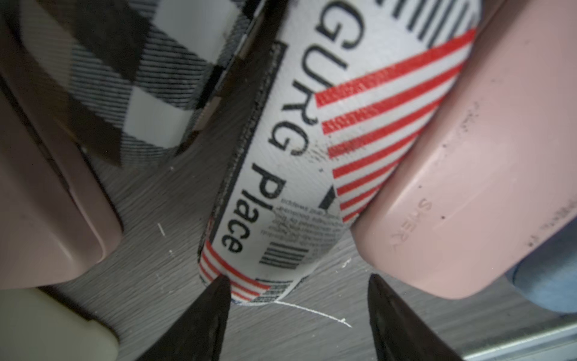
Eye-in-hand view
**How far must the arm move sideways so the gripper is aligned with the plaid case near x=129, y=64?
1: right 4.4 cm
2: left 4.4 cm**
2

